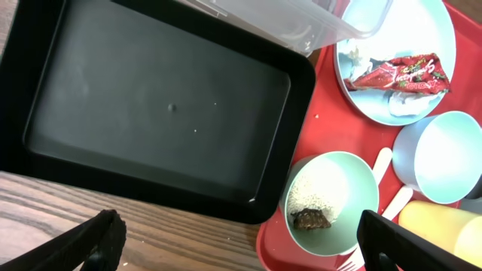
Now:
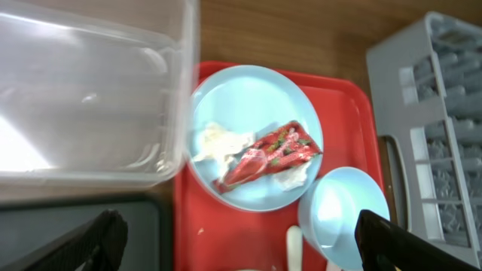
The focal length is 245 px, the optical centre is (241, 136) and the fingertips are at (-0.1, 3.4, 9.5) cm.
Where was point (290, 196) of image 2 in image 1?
[399, 120]
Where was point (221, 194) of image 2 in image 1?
[348, 91]
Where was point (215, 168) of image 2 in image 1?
[348, 68]
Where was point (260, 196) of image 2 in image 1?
[371, 110]
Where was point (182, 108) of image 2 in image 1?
out of view
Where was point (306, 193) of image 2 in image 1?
[415, 123]
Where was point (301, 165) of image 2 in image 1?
[427, 95]
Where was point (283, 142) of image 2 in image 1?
[417, 69]
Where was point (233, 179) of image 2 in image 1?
[360, 83]
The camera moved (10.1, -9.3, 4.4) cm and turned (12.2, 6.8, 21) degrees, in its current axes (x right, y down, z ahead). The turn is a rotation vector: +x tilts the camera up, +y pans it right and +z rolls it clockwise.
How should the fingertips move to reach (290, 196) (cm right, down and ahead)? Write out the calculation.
Same point in image 1: (399, 120)
Lens distortion: small
Without the rotation = (399, 120) rotated by (-12.2, -6.8, -21) degrees = (354, 124)
Parallax in y = 124 - 196 = -72 px
Pixels from centre = 124 - 136 = -12 px
Depth = (focal length * move down - pixels from centre * move ahead) / parallax = (245 * (-9.3) - (-12) * 4.4) / (-72) = (-2278.5 - (-52.8)) / (-72) = -2225.7 / (-72) = 30.9 cm
Right of the camera = (x - centre x) * depth / focal length = (290 - 241) * 30.9 / 245 = 6.2 cm
Down from the camera = (y - centre y) * depth / focal length = (196 - 136) * 30.9 / 245 = 7.6 cm
Offset = (right, down, depth) - fingertips = (6.2, 7.6, 30.9) - (-0.1, 3.4, 9.5) = (6.3, 4.2, 21.4) cm
Between the fingers? no
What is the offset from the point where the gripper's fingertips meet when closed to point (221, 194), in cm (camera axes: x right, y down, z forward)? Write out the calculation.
Same point in image 1: (348, 91)
Lens distortion: small
Without the rotation = (348, 91) rotated by (-12.2, -6.8, -21) degrees = (301, 116)
Parallax in x = 301 - 221 = 80 px
Pixels from centre = 301 - 241 = 60 px
Depth = (focal length * move right - pixels from centre * move ahead) / parallax = (245 * 10.1 - 60 * 4.4) / 80 = (2474.5 - 264) / 80 = 2210.5 / 80 = 27.6 cm
Right of the camera = (x - centre x) * depth / focal length = (221 - 241) * 27.6 / 245 = -2.3 cm
Down from the camera = (y - centre y) * depth / focal length = (194 - 136) * 27.6 / 245 = 6.5 cm
Offset = (right, down, depth) - fingertips = (-2.3, 6.5, 27.6) - (-0.1, 3.4, 9.5) = (-2.2, 3.1, 18.1) cm
Between the fingers? no
